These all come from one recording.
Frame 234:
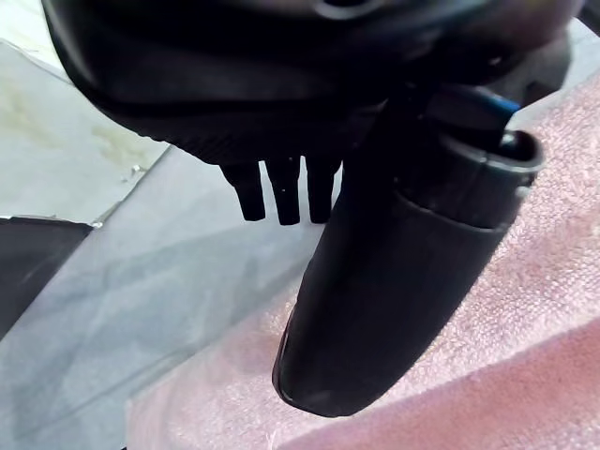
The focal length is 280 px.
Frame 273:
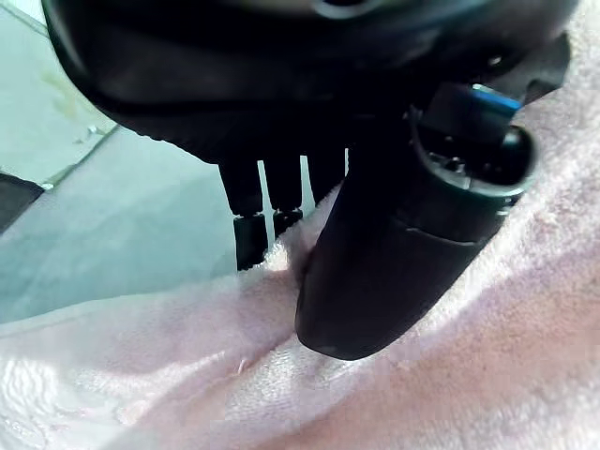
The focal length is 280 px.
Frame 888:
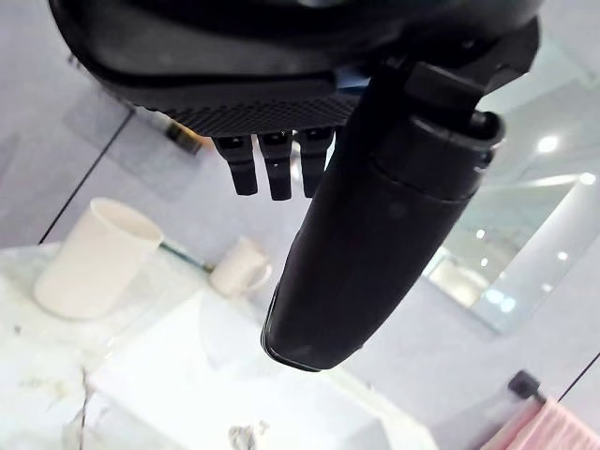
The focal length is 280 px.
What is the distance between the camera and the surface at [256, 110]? 0.064 metres
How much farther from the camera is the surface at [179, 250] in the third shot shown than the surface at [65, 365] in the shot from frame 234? 0.347 metres
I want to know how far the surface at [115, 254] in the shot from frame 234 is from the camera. 0.327 metres
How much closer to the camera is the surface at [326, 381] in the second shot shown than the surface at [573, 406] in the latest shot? 0.609 metres
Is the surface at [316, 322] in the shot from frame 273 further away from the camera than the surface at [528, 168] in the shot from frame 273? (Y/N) Y
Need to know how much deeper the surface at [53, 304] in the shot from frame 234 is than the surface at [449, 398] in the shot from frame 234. 0.243 metres
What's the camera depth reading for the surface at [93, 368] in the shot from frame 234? 0.335 metres
